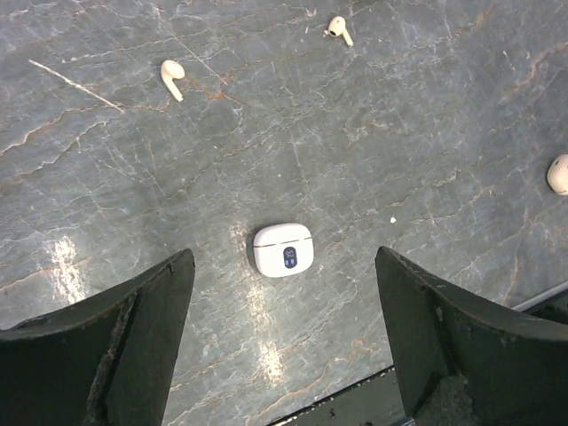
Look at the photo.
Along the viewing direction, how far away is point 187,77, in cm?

29.2 centimeters

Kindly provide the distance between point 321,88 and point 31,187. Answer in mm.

259 millimeters

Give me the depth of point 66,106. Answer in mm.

256 millimeters

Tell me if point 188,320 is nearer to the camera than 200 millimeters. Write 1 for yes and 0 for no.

0

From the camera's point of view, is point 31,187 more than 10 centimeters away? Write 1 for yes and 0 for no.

1

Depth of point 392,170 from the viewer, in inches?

14.7 inches

